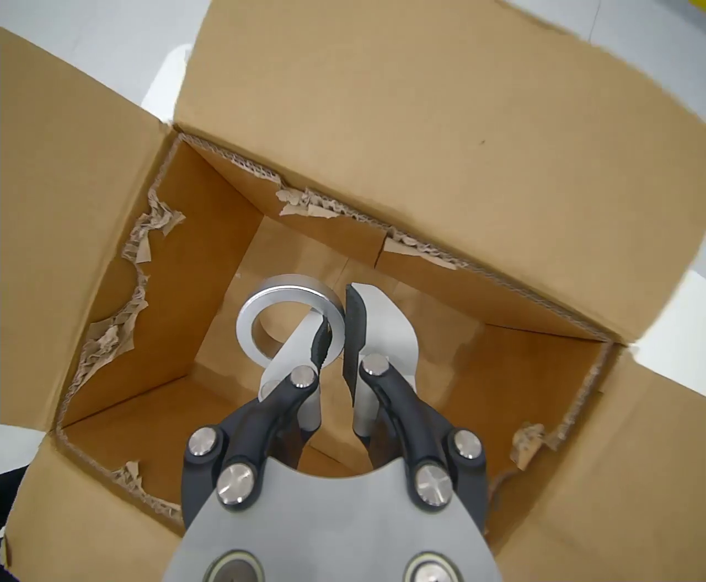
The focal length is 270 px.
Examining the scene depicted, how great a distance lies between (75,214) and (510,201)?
250 millimetres

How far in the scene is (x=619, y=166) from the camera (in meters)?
0.124

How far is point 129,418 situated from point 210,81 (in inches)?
10.48

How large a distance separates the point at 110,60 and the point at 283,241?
383 millimetres

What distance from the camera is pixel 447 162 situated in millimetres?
138

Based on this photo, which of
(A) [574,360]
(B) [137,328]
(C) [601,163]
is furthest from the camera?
(B) [137,328]

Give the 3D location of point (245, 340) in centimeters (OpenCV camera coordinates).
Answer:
(-5.2, 2.5, 13.9)

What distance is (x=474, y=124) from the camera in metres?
0.132

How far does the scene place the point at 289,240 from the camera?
31.5 cm

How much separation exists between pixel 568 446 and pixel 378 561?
16.3cm

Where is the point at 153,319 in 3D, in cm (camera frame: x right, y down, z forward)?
(-16.2, 2.3, 22.3)

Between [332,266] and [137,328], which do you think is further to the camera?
[332,266]

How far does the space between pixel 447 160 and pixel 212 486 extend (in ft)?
0.534

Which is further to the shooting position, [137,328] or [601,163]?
[137,328]

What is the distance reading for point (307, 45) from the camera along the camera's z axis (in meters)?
0.137

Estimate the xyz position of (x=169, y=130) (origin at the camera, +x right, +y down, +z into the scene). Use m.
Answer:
(-0.111, -0.104, 0.161)

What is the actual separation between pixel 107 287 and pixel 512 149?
0.259m

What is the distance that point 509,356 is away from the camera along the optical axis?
229mm

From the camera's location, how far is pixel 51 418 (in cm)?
17.2

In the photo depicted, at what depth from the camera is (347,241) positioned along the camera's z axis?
0.232 metres

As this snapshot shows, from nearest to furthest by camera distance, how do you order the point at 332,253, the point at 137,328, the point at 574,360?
1. the point at 574,360
2. the point at 137,328
3. the point at 332,253

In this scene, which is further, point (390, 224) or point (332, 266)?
point (332, 266)

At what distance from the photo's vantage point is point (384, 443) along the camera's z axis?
0.250ft
